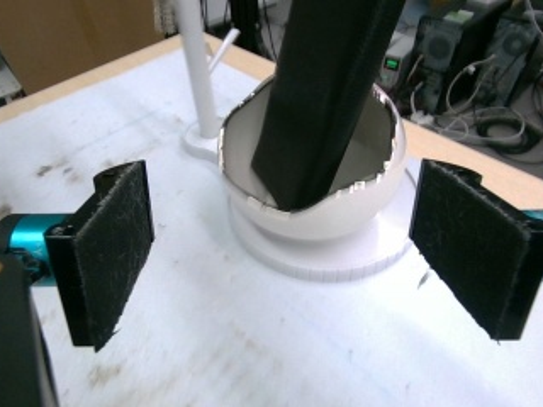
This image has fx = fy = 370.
Input: I'd like the distance from the camera to the tall black block located at (321,94). In inches, please.
Output: 7.9
Input: Depth estimate for the white bowl located at (318,211), please. In inches, please.
Output: 9.0
Input: How far off is the surface at (486,17) from whoever took this picture (inches)?
Output: 50.9
Input: please estimate depth for the surface at (77,379)
In inches, please.
Output: 9.3
